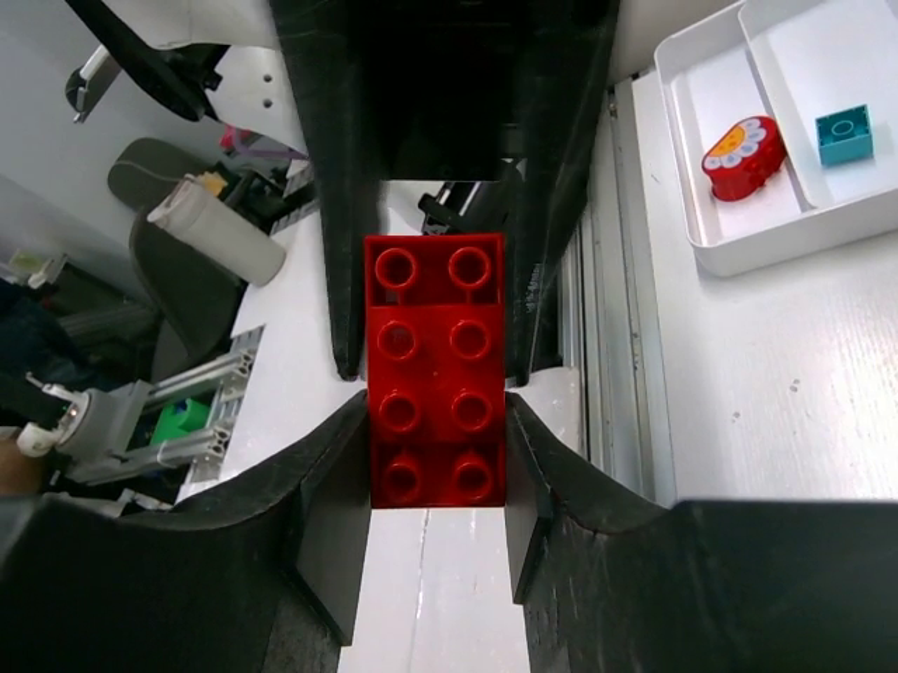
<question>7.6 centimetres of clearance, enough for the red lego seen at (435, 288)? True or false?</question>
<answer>True.</answer>
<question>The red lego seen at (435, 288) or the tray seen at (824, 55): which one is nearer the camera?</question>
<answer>red lego</answer>
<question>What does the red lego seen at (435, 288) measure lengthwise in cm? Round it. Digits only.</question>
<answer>6</answer>
